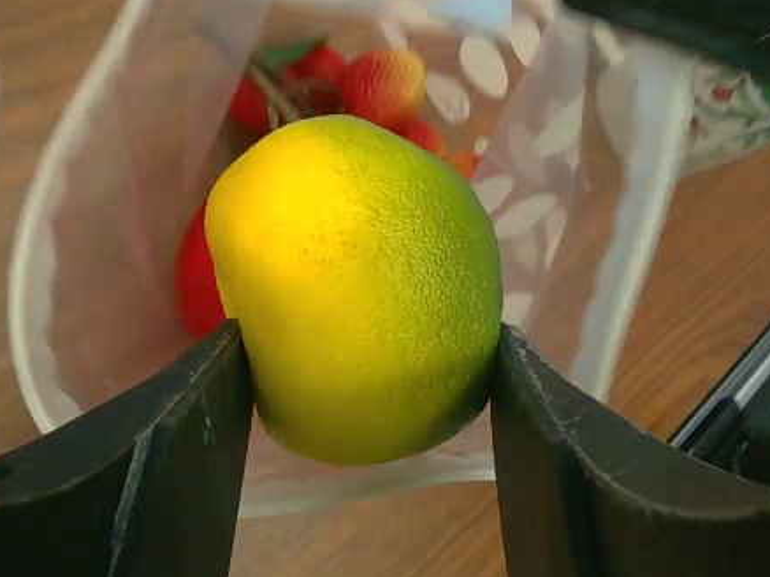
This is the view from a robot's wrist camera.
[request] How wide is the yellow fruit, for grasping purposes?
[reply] 5.1cm
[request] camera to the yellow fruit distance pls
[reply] 12.0cm
